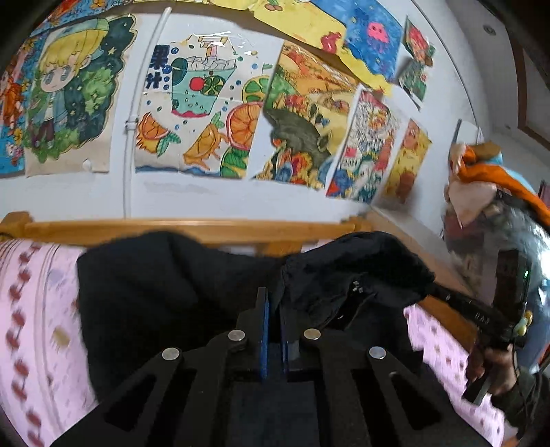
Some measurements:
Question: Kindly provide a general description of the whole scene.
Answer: A piece of black fabric is being handled by grippers above a bed with a pink patterned cover and a wooden frame. Colourful pictures are displayed on the white wall behind it. On the right, a person's hand holds a black device beside a bundle of fabric in what looks like clear plastic.

Question: For my depth test, please say which of the spot at (309,111) and the spot at (308,193) is the farther object.
Answer: The spot at (308,193).

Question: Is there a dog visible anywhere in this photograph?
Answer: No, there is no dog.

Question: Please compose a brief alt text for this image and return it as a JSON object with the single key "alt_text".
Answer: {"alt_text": "A dark gripper reaches toward black fabric on a bed beneath a wall of colourful pictures."}

